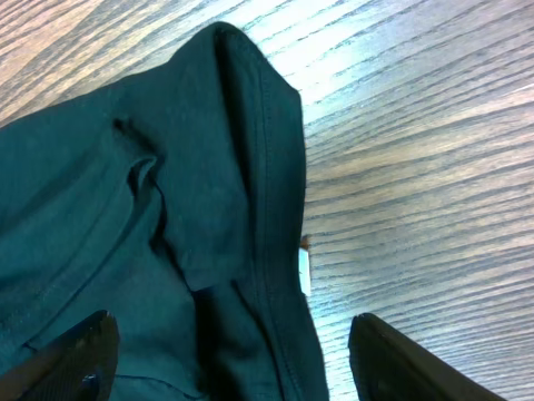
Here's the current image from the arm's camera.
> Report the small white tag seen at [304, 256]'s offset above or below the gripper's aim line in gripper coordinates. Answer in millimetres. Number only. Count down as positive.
37
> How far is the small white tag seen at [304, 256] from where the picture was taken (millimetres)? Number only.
192
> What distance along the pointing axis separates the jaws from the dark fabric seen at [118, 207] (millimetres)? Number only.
101
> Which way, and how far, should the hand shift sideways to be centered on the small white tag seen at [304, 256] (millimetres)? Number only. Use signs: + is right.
38
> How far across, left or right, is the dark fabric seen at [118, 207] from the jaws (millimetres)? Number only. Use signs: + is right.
-61
